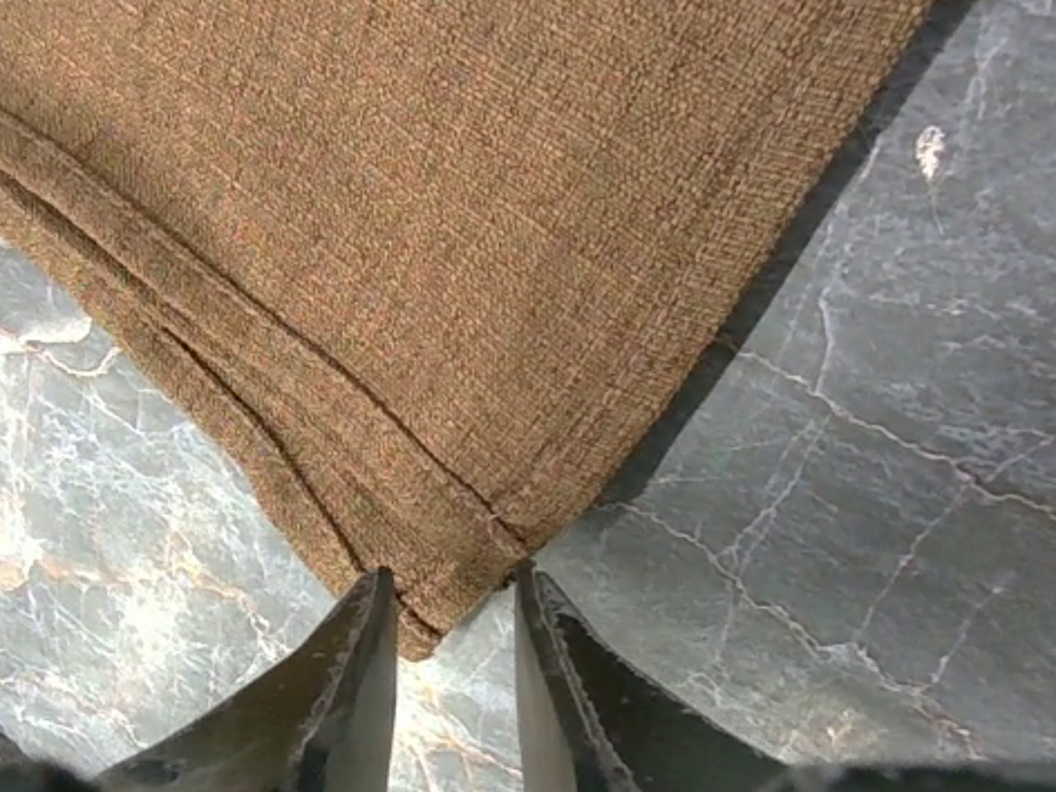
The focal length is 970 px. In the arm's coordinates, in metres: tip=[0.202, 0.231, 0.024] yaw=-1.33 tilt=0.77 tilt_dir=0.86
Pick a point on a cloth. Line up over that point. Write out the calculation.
Cloth: pixel (408, 175)
Spot straight below the gripper: (490, 567)
Error right in the image ≈ -0.016 m
Error up in the image ≈ 0.063 m
Image right, in the arm's axes = (cos(yaw), sin(yaw)) = (cos(-1.33), sin(-1.33)) = (0.238, -0.971)
Image up, in the arm's axes = (-sin(yaw), cos(yaw)) = (0.971, 0.238)
Move = error right × image right + error up × image up = -0.016 × (0.238, -0.971) + 0.063 × (0.971, 0.238) = (0.057, 0.031) m
Goal = tip + move = (0.202, 0.231) + (0.057, 0.031) = (0.259, 0.262) m
Distance to move = √(0.057² + 0.031²) = 0.065 m
Already lined up (within 0.02 m)? 0.065 ≥ 0.02, so no
